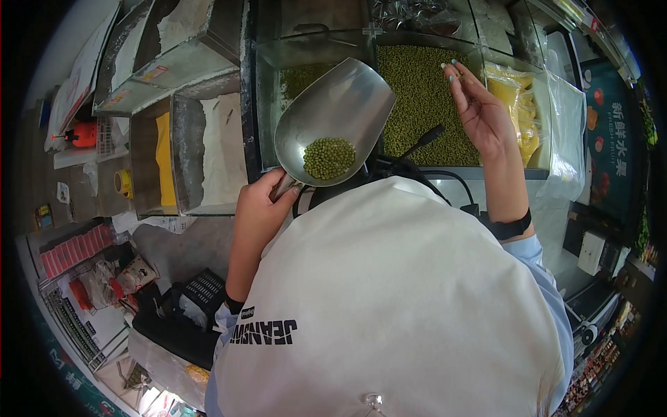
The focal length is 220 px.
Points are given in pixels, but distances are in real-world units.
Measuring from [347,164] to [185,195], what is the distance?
58.6 centimetres

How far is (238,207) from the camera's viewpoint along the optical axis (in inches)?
10.15

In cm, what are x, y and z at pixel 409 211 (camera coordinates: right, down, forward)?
(6.0, 1.1, 17.1)

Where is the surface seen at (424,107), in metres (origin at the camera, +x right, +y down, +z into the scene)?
(0.233, -0.240, 0.499)

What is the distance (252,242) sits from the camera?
243 millimetres

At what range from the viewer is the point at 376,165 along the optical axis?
30.8cm

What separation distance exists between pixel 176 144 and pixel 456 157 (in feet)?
2.68

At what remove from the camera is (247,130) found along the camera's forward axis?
452 millimetres

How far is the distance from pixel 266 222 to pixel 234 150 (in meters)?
0.54

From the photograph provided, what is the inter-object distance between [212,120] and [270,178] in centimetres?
63.3

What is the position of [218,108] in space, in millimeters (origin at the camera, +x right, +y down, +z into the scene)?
(-445, -337, 668)

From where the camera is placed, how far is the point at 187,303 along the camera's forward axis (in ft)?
3.85

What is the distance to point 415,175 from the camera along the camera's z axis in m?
0.30

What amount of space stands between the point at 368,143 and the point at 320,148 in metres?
0.07

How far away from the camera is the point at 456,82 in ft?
0.69

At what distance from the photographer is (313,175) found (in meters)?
0.30

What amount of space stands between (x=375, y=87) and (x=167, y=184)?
917 millimetres

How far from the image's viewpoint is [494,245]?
13.0 centimetres
